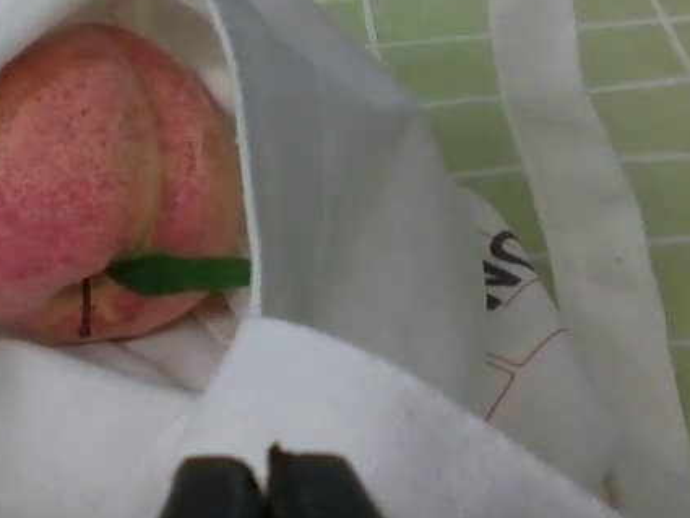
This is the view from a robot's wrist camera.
Estimate the distance that separates point (395, 345) and point (333, 242). I need it in metres. Tell me briefly.
approx 0.02 m
Estimate depth: point (497, 328). I need it in metres. Tell me briefly.
I'd say 0.32 m.
Would you say point (471, 380) or point (637, 262) is farther from the camera? Tell me briefly.
Looks like point (637, 262).
What is the distance between point (471, 380) and point (143, 155), measured point to point? I need it in metres. Tell me briefly.
About 0.11 m apart.
I'd like the distance from the camera to point (526, 320). I need it in metres. Tell me briefly.
0.33 m.
For this image, is the camera closer to point (143, 155) or not, when compared with point (395, 345)? Write 1 for yes and 0 for no.
0
Please report the distance between the lens and point (333, 242). I need it in metres. Tell me briefly.
It's about 0.26 m away.
